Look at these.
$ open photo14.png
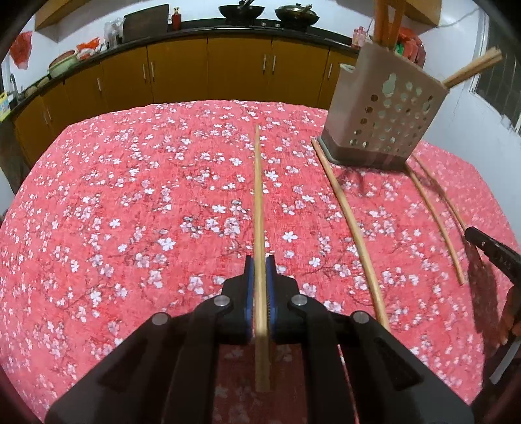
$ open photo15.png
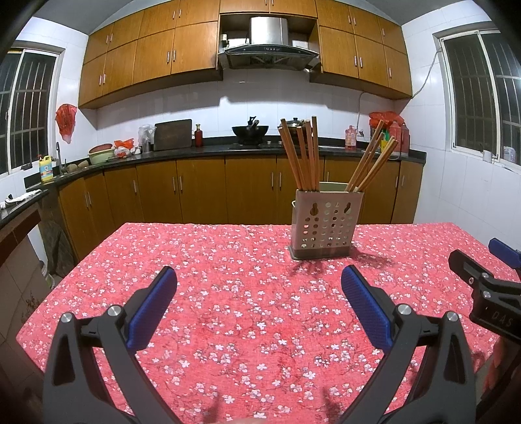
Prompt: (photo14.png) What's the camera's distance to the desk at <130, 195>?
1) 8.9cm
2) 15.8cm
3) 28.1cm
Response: 2

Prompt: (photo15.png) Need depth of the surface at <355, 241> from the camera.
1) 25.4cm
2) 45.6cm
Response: 2

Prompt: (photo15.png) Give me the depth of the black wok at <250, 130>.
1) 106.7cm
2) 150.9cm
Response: 2

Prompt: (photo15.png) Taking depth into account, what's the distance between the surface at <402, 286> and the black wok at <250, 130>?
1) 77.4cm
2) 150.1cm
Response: 2

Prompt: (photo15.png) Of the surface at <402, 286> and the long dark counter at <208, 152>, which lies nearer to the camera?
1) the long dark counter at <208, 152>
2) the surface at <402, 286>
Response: 2

